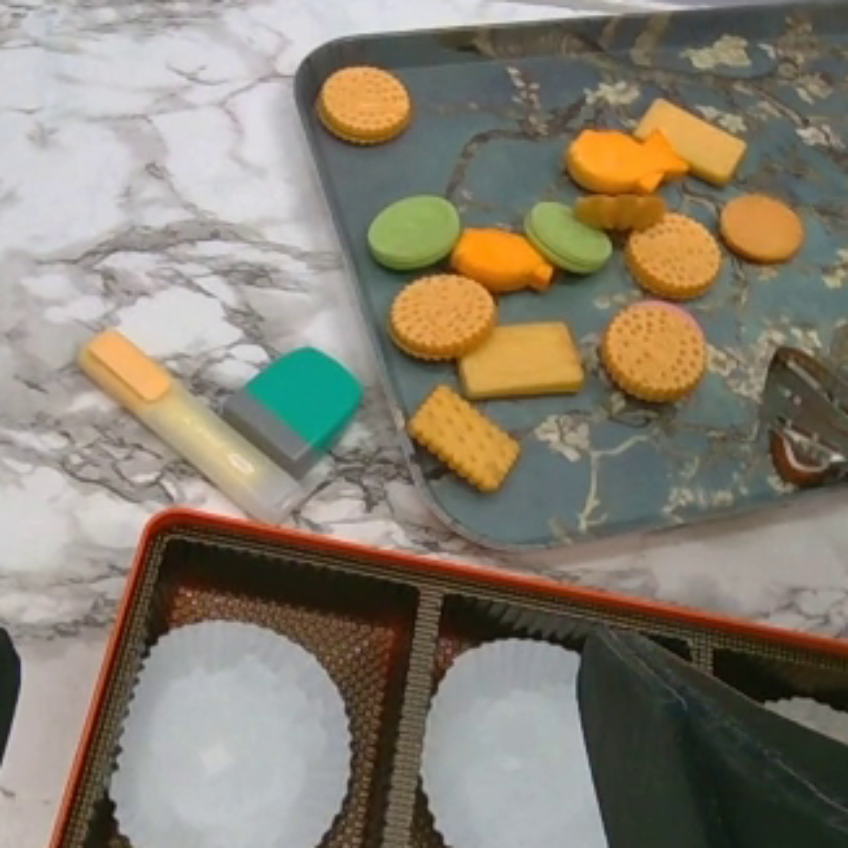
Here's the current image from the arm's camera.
### vertically in the picture, does the round orange cookie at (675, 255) go down or up to reach the tray at (818, 84)?
A: up B: down
A: up

### camera fixed. does the round orange cookie move left or right to get centred horizontally?
A: right B: left
B: left

### Is the gripper opening of 3 cm too narrow to fit around the round orange cookie?
A: Yes B: No
A: Yes

### From the camera's view, to reach the tray at (818, 84), which way must the round orange cookie travel horizontally?
A: left B: right
B: right

